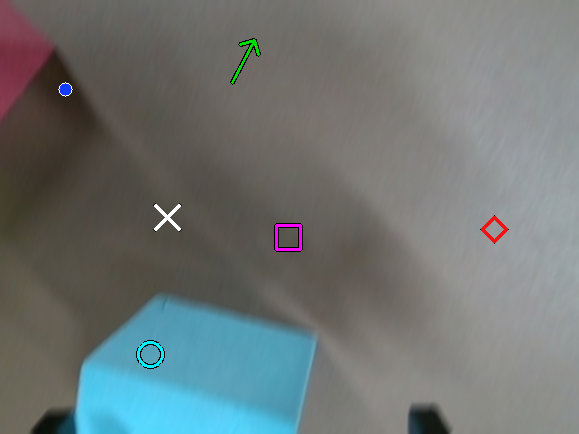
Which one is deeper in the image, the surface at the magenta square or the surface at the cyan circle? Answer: Looks like the surface at the magenta square.
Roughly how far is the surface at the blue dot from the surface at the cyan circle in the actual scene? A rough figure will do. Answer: I get 10 cm.
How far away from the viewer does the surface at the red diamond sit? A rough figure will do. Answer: It's about 19 cm away.
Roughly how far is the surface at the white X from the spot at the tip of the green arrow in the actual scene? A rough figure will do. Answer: Close to 7 cm.
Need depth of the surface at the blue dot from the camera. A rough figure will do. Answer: Its depth is about 20 cm.
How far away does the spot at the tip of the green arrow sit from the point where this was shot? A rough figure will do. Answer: Depth: 19 cm.
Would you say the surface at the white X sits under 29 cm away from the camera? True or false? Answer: true
